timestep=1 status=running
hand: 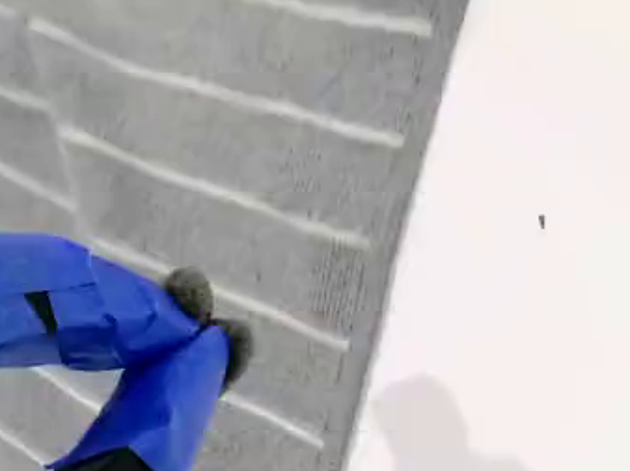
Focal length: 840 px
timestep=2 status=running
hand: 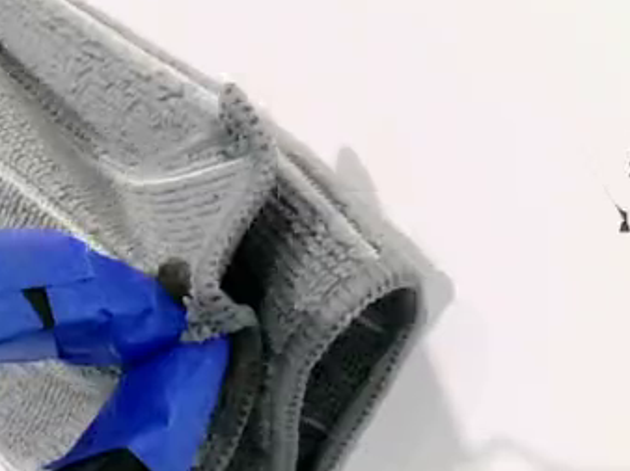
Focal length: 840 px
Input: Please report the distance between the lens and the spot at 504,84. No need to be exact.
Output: 6 inches
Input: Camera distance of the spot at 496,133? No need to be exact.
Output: 6 inches
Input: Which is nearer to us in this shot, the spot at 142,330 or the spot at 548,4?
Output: The spot at 142,330
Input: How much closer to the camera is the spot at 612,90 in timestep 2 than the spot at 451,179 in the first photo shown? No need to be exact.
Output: 2 inches
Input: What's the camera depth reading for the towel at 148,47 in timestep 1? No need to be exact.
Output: 9 inches
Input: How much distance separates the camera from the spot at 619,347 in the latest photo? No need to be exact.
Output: 5 inches
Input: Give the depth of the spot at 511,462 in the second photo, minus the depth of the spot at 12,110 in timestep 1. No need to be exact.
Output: -4 inches
